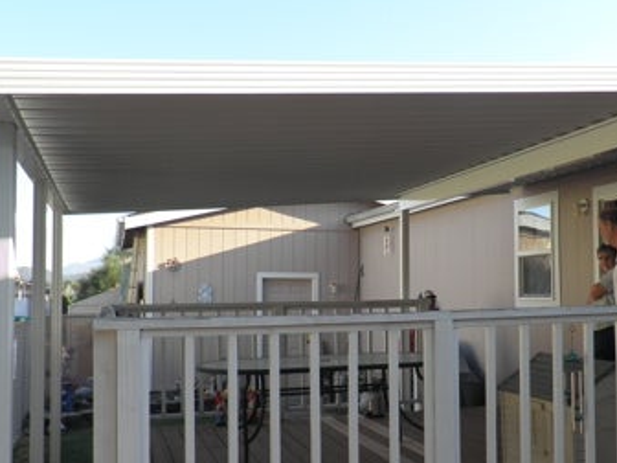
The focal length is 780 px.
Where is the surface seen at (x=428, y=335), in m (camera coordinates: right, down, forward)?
(0.49, 0.42, 3.08)

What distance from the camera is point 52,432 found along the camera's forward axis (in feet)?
19.5

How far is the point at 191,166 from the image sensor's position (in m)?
4.89

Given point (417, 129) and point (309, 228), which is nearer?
point (417, 129)

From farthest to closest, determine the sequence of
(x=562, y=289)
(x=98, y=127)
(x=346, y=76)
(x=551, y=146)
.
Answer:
(x=562, y=289) → (x=551, y=146) → (x=98, y=127) → (x=346, y=76)

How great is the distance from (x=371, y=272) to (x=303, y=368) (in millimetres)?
7760

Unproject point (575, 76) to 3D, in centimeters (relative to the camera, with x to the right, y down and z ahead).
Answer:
(108, -63, 306)

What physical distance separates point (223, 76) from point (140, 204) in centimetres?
417

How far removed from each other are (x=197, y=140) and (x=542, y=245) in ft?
12.7

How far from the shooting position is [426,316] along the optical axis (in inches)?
120

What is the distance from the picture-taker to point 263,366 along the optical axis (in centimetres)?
466

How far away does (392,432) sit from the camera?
3012 mm

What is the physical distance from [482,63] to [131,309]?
3386mm

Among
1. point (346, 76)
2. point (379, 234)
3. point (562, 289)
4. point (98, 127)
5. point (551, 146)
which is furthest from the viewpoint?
point (379, 234)

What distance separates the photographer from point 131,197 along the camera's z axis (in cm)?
641

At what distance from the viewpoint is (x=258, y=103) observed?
3200 millimetres

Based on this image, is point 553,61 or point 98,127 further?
point 98,127

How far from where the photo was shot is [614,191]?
18.4ft

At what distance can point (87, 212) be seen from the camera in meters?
7.03

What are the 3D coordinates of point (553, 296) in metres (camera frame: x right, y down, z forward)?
(2.12, 0.56, 6.50)

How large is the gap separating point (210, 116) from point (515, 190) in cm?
448

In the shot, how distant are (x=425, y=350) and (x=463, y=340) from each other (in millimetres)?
6078

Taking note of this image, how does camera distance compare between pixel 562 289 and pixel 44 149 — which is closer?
pixel 44 149
